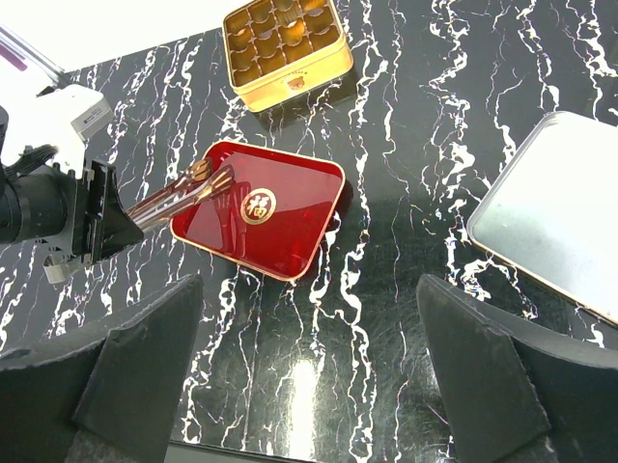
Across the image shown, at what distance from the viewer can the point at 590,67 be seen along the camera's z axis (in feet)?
1.452

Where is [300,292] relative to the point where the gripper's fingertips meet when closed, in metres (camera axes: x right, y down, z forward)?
(-0.013, 0.052, 0.322)

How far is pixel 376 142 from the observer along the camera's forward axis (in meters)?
0.510

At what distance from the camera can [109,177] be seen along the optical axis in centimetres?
34.8

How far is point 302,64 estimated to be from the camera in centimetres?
53.8

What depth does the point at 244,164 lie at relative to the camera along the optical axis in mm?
573

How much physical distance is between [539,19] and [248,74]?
0.405 m

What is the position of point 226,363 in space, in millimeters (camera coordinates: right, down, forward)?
(-109, 160, 473)

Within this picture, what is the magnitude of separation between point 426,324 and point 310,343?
1.059ft

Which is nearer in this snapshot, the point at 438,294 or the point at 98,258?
the point at 438,294

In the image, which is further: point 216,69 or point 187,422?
point 216,69

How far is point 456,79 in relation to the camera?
19.71 inches

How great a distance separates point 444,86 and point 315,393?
0.423m

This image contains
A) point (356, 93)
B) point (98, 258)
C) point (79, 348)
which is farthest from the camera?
point (356, 93)

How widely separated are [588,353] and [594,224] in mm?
390

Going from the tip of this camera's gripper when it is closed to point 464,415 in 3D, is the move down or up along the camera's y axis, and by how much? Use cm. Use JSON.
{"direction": "down", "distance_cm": 3.1}

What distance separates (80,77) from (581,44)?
0.936 meters

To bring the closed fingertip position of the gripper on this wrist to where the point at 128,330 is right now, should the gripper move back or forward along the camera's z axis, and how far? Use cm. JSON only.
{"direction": "back", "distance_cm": 5.8}

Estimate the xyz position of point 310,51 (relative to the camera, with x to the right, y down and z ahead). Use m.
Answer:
(-0.004, -0.269, 0.550)

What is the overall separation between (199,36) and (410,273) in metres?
0.625

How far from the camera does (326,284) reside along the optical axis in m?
0.464

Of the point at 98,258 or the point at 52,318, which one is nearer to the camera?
the point at 98,258

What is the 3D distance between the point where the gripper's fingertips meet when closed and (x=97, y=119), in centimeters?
28.5

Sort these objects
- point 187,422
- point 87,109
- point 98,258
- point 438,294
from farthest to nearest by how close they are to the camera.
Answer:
point 187,422
point 98,258
point 87,109
point 438,294

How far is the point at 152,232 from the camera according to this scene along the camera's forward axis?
59.4 centimetres

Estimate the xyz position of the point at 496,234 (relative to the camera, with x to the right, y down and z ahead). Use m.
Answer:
(0.201, -0.001, 0.411)

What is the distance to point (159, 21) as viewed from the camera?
2.459 ft
